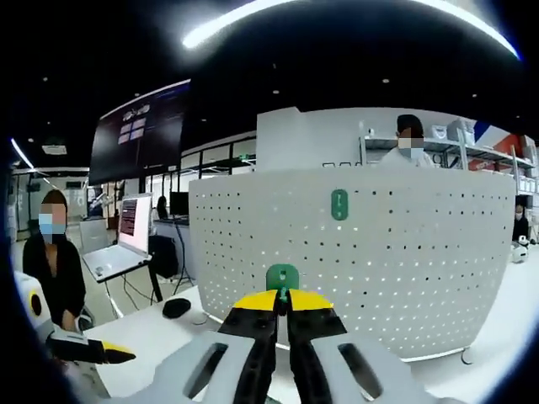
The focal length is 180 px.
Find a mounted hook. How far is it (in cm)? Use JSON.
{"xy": [338, 203], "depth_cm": 24.7}
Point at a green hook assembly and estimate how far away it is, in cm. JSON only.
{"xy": [282, 278], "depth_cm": 12.5}
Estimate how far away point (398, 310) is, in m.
0.205
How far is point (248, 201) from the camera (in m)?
0.316
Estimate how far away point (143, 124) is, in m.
0.462
